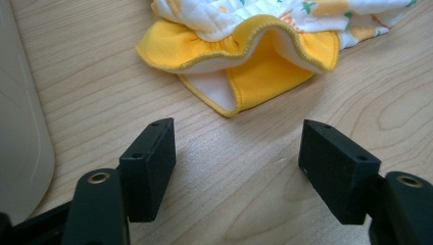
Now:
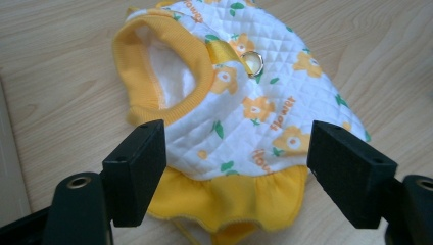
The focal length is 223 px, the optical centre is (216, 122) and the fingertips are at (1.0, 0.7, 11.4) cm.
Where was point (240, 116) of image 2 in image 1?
out of view
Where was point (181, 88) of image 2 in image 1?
out of view
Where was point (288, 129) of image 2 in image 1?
out of view
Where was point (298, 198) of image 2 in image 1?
[332, 60]
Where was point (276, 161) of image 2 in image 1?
[305, 22]
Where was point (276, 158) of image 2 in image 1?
[305, 17]
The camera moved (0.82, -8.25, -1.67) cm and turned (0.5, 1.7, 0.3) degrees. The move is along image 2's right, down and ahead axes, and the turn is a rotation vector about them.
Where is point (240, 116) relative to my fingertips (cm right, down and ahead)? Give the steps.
In image 1: out of view, so can't triangulate
Depth: about 16.9 cm
Right of the camera = (x - centre x) * depth / focal length = (240 - 216) * 16.9 / 223 = 1.8 cm
Down from the camera = (y - centre y) * depth / focal length = (116 - 122) * 16.9 / 223 = -0.5 cm
Offset = (right, down, depth) - fingertips = (1.8, -0.5, 16.9) - (1.0, 0.7, 11.4) = (0.8, -1.2, 5.5) cm
Between the fingers? no
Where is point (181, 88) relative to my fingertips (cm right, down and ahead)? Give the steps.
In image 1: out of view, so can't triangulate
Depth: about 17.2 cm
Right of the camera = (x - centre x) * depth / focal length = (181 - 216) * 17.2 / 223 = -2.7 cm
Down from the camera = (y - centre y) * depth / focal length = (88 - 122) * 17.2 / 223 = -2.6 cm
Offset = (right, down, depth) - fingertips = (-2.7, -2.6, 17.2) - (1.0, 0.7, 11.4) = (-3.7, -3.3, 5.8) cm
Between the fingers? no
